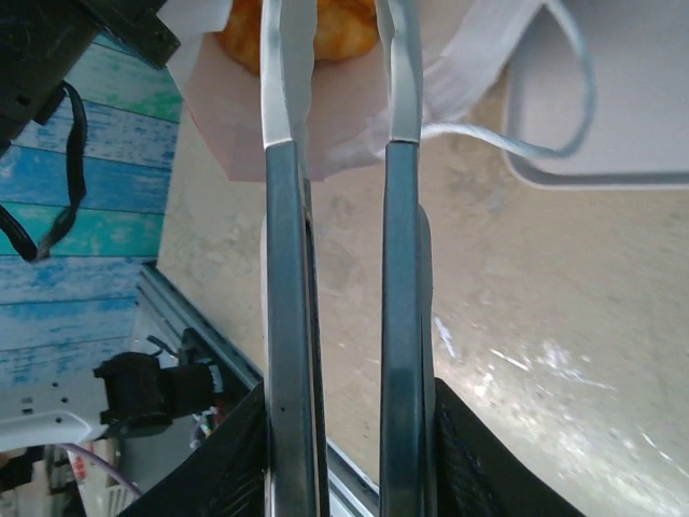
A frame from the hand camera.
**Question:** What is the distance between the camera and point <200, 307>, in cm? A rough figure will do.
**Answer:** 59 cm

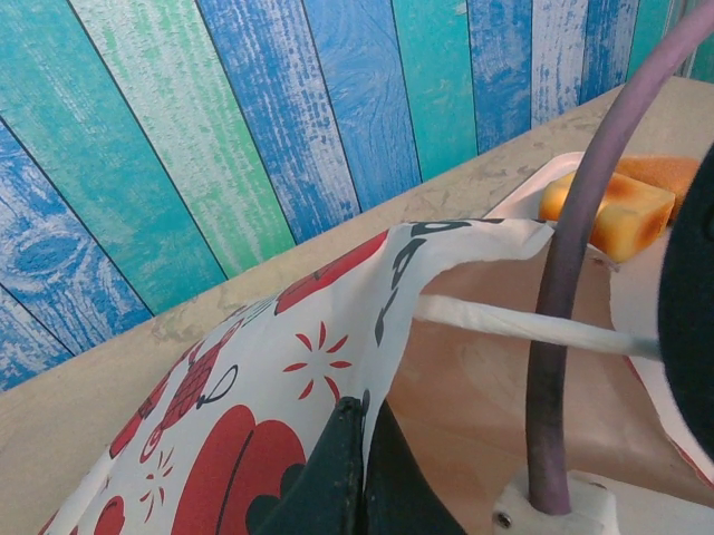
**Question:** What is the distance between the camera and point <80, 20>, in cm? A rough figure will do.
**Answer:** 35 cm

